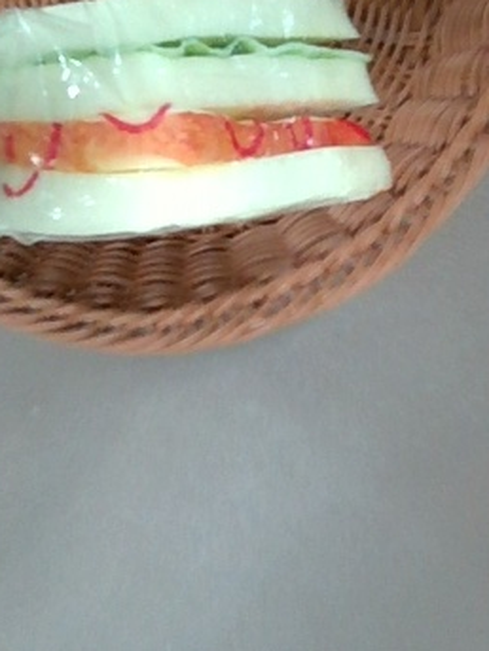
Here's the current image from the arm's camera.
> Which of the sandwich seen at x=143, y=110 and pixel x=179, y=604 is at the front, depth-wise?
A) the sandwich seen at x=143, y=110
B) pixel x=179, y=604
A
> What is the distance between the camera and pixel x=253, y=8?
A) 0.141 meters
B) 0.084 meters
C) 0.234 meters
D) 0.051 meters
A
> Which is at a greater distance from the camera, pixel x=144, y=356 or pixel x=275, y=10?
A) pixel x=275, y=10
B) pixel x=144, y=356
B
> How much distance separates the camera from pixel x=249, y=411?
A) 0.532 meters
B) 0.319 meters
B
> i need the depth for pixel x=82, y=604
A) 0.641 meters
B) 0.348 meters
B
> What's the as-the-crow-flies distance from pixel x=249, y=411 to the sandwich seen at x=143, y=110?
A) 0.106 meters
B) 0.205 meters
B
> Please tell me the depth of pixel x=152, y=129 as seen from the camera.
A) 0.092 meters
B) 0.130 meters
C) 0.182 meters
B
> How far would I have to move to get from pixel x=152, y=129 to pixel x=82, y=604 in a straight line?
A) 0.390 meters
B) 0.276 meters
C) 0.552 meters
B
